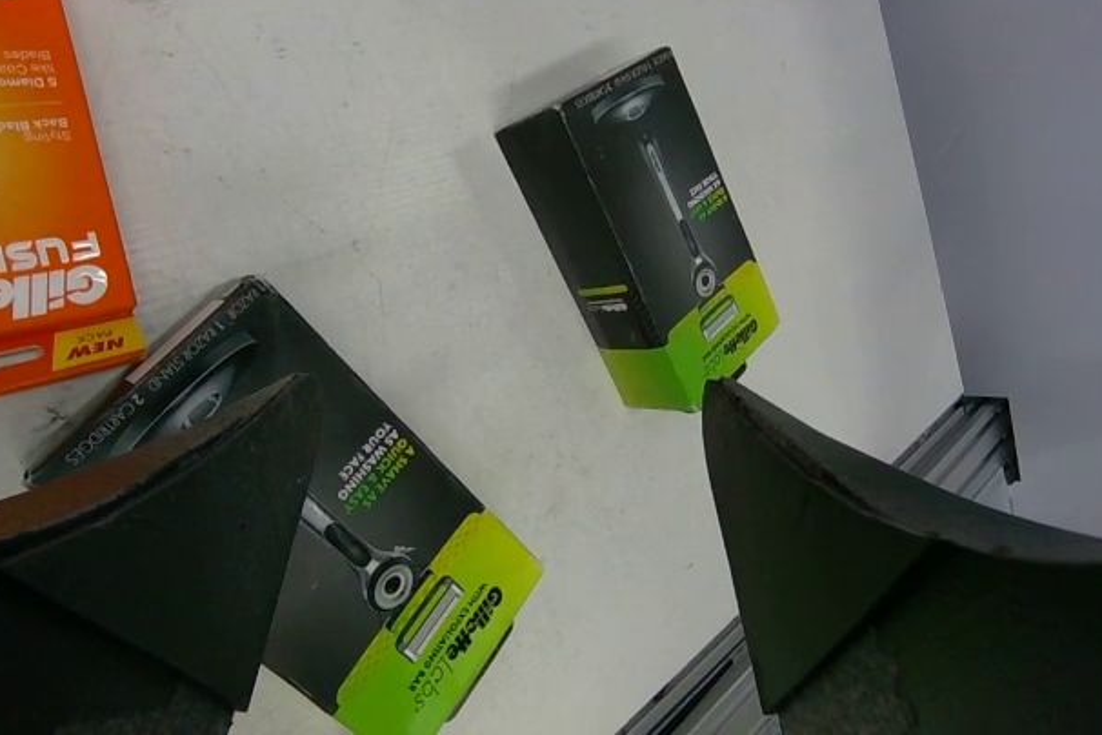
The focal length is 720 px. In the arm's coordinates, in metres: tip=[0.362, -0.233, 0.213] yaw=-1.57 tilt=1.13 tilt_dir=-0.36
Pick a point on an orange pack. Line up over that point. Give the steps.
Orange pack: pixel (46, 290)
Going straight down, the gripper lands at: (254, 389)
Gap right in the image: about -0.078 m
Gap up in the image: about 0.033 m
Image right, in the arm's axes = (cos(yaw), sin(yaw)) = (cos(-1.57), sin(-1.57)) = (0.001, -1.000)
Image up, in the arm's axes = (-sin(yaw), cos(yaw)) = (1.000, 0.001)
Move = gap right * image right + gap up * image up = -0.078 * (0.001, -1.000) + 0.033 * (1.000, 0.001) = (0.033, 0.078) m
Goal = tip + move = (0.362, -0.233) + (0.033, 0.078) = (0.395, -0.155) m
Distance to move = sqrt(0.033^2 + 0.078^2) = 0.085 m
Already lined up (within 0.02 m)? 0.085 >= 0.02, so no
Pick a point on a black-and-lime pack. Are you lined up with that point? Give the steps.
Black-and-lime pack: pixel (617, 171)
Going straight down, the gripper lands at: (254, 389)
Gap right in the image: about 0.157 m
Gap up in the image: about 0.112 m
Image right, in the arm's axes = (cos(yaw), sin(yaw)) = (cos(-1.57), sin(-1.57)) = (0.001, -1.000)
Image up, in the arm's axes = (-sin(yaw), cos(yaw)) = (1.000, 0.001)
Move = gap right * image right + gap up * image up = 0.157 * (0.001, -1.000) + 0.112 * (1.000, 0.001) = (0.112, -0.157) m
Goal = tip + move = (0.362, -0.233) + (0.112, -0.157) = (0.474, -0.390) m
Distance to move = sqrt(0.112^2 + (-0.157)^2) = 0.193 m
Lined up (within 0.02 m)? 0.193 >= 0.02, so no
